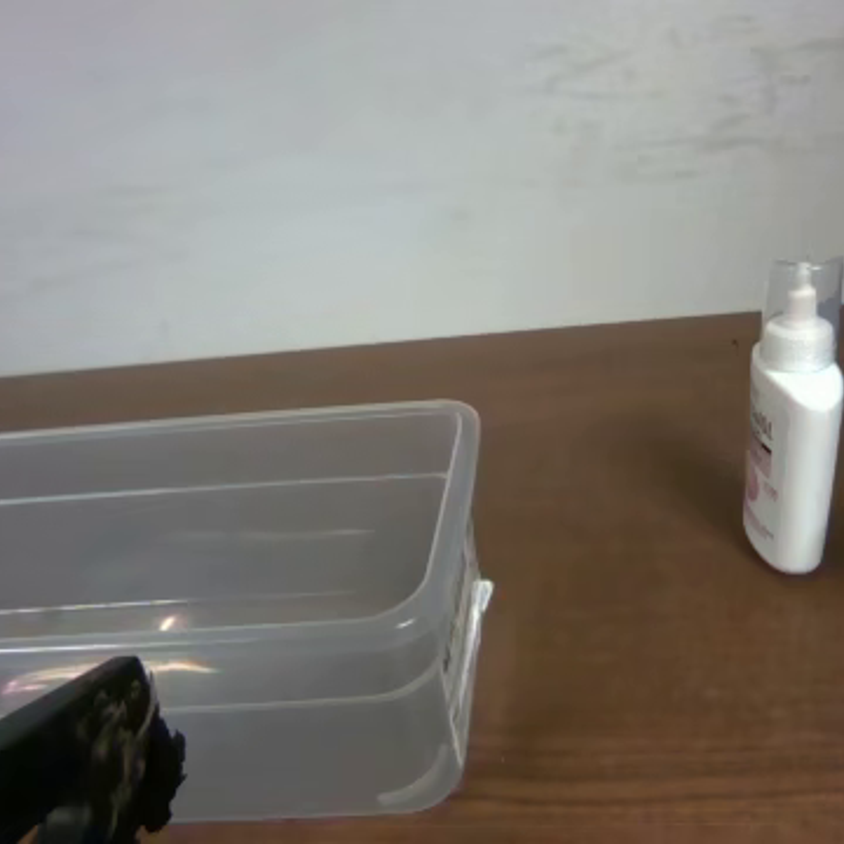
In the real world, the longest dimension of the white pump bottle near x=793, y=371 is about 5 inches.
